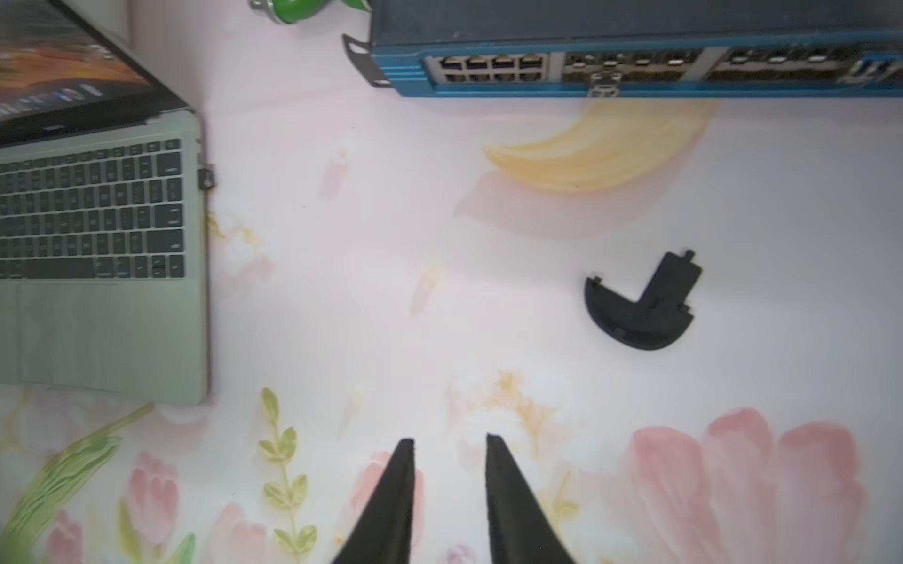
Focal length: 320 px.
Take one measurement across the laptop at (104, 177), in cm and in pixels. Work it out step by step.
Actual span ≈ 25.9 cm
Endpoints: (104, 36), (104, 392)
Span in pixels = 392 - 36 = 356 px
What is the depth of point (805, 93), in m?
0.157
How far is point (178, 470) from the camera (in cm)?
26.2
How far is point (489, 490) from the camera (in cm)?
8.8
